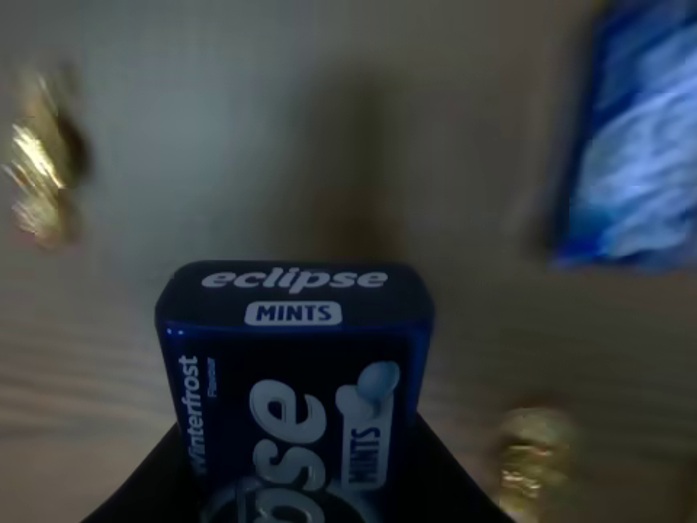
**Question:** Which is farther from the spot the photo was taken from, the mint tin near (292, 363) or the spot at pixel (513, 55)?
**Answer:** Looks like the spot at pixel (513, 55).

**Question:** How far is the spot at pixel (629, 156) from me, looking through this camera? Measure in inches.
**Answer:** 5.9 in or so.

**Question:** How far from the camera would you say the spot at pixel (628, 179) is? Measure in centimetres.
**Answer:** Around 15.1 cm.

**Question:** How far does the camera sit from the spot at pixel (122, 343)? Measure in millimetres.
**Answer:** The camera is 178 mm from the spot at pixel (122, 343).

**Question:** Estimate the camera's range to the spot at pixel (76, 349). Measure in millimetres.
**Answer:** Looks like 177 mm.

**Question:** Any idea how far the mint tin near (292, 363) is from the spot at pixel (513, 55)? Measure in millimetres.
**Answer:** Around 146 mm, point to point.

